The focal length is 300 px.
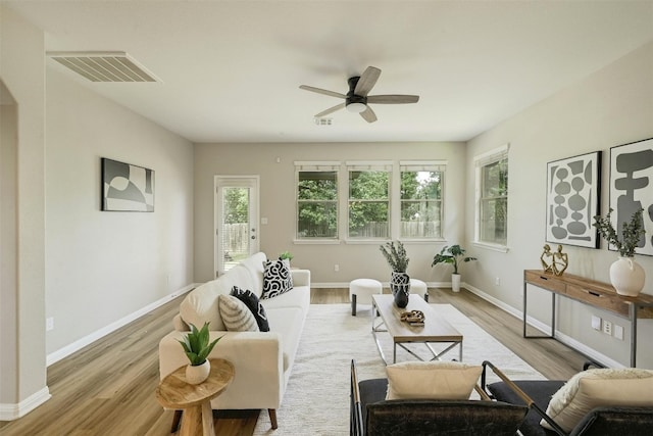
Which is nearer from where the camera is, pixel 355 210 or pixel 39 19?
pixel 39 19

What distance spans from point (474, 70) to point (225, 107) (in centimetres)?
286

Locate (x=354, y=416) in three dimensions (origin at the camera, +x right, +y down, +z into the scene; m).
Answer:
(0.13, 0.93, 1.39)

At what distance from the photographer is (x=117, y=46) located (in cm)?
240

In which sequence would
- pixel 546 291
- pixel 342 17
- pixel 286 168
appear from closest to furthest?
pixel 342 17 → pixel 546 291 → pixel 286 168

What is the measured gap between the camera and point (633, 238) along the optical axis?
2.31 metres

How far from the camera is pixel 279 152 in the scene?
5.60 metres

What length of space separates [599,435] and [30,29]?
386 cm

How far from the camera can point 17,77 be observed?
2.01 metres

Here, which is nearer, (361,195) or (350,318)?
(350,318)

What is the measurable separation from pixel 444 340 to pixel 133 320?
3787 millimetres

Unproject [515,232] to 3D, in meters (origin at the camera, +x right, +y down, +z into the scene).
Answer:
(2.62, 0.20, 4.09)

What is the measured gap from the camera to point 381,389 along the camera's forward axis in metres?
1.62

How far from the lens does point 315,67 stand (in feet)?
8.95

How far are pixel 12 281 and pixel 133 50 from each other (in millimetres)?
1954

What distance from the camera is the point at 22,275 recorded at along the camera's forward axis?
2.04 meters

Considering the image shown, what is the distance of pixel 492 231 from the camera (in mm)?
4844

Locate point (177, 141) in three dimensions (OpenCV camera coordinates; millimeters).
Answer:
(-2557, -1309, 5047)

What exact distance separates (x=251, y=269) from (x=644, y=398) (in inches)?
118

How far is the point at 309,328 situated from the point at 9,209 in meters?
2.84

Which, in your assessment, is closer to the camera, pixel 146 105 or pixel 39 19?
pixel 39 19

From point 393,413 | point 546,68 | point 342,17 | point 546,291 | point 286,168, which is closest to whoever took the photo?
point 393,413

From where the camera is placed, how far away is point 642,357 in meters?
2.43
